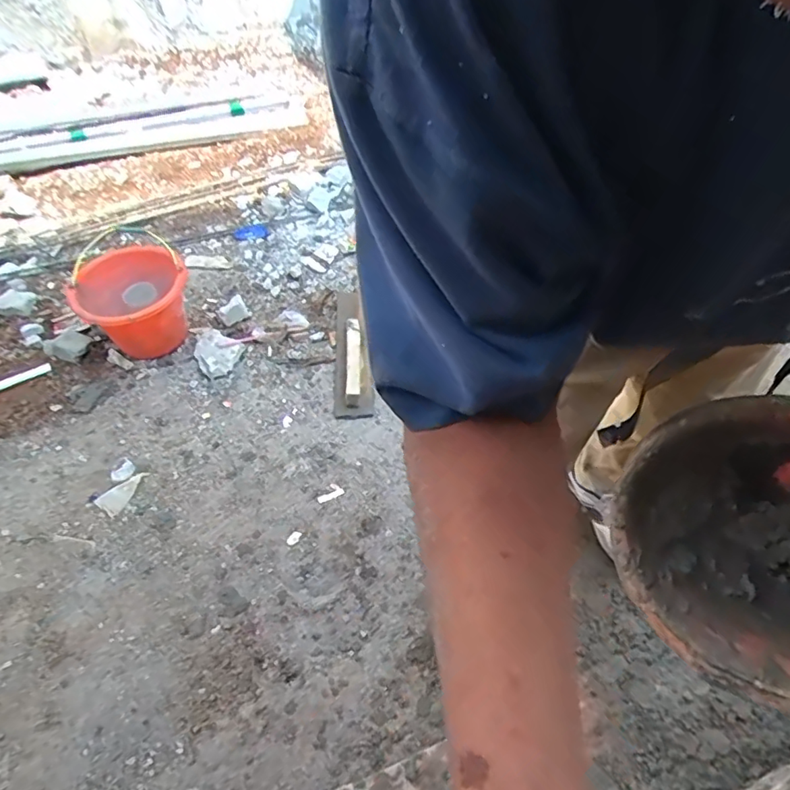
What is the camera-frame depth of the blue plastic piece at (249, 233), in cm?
179.6
